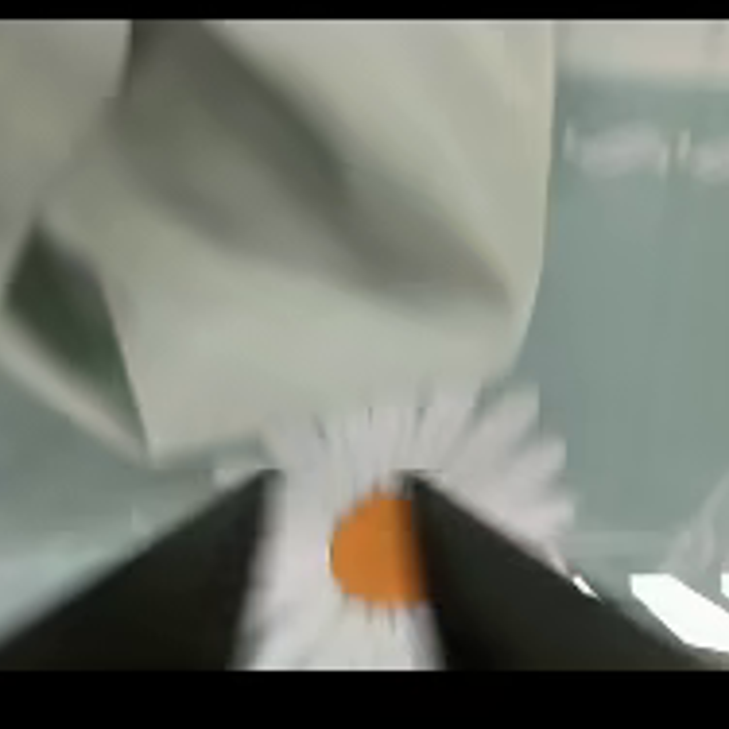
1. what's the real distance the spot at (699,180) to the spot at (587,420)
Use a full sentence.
The straight-line distance between the spot at (699,180) and the spot at (587,420) is 7.7 centimeters.
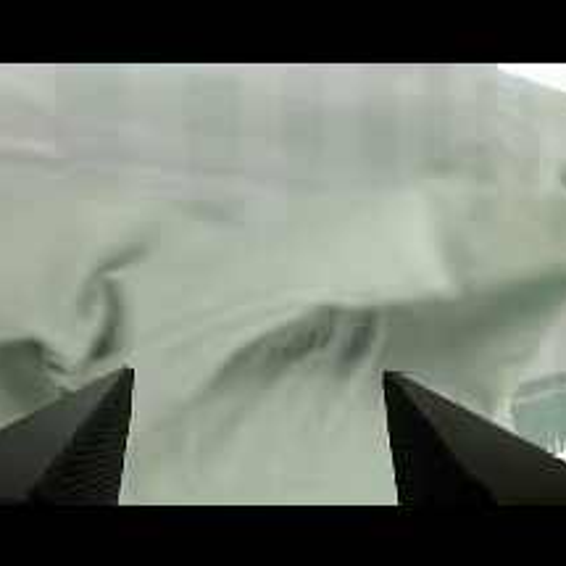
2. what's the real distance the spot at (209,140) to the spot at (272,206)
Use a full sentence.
The straight-line distance between the spot at (209,140) and the spot at (272,206) is 6.0 centimeters.
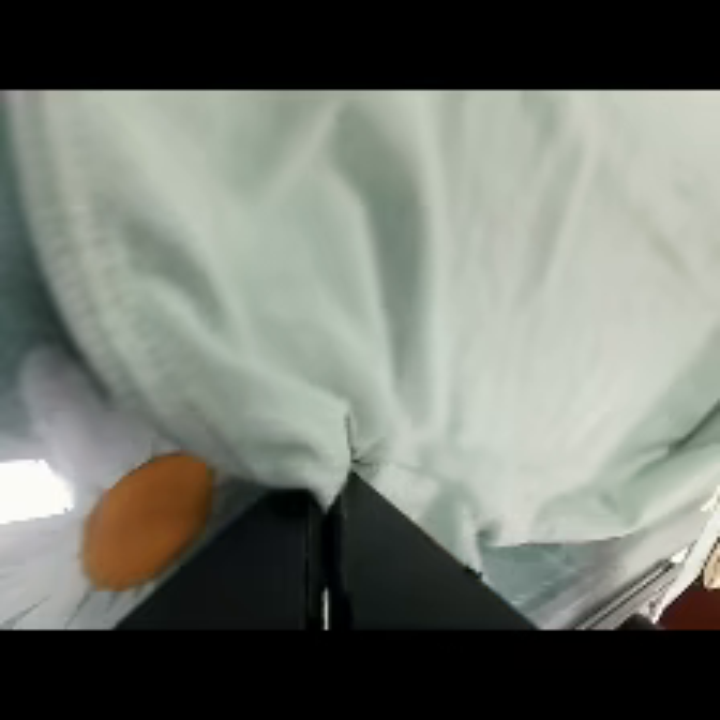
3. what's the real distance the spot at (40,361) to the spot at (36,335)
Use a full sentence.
The straight-line distance between the spot at (40,361) and the spot at (36,335) is 0.6 centimeters.
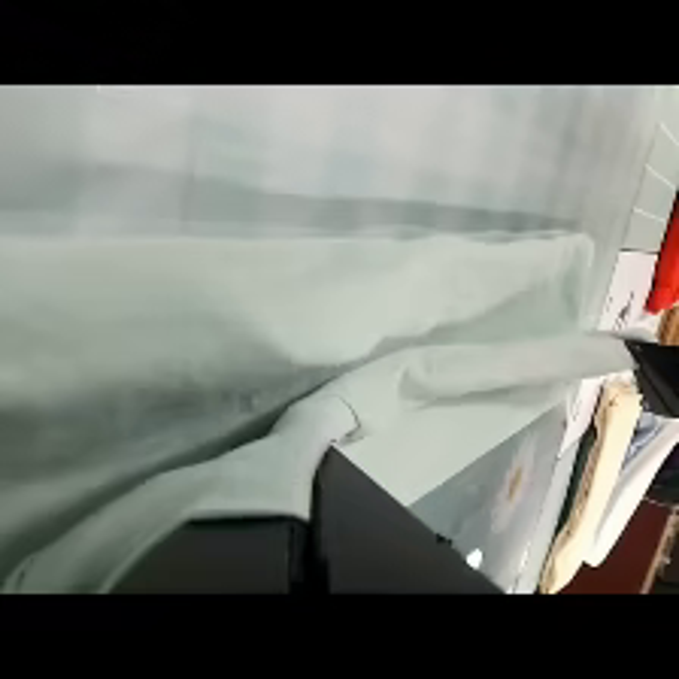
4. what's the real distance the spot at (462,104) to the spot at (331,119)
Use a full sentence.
The straight-line distance between the spot at (462,104) and the spot at (331,119) is 12.0 centimeters.
